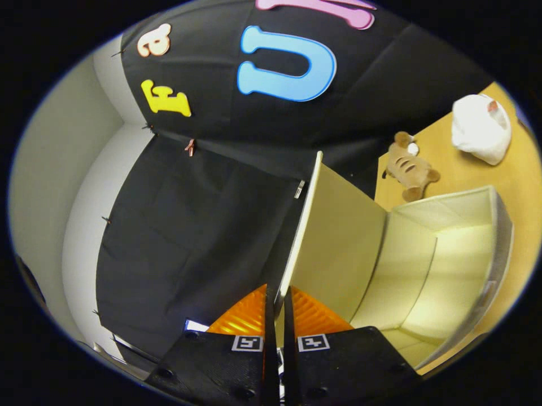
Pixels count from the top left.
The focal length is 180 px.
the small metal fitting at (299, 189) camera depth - 39.8 inches
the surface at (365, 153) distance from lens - 27.6 inches
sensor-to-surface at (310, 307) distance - 3.9 inches
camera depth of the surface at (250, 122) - 30.8 inches
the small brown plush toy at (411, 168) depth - 14.8 inches
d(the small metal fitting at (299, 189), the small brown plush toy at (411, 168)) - 26.4 inches
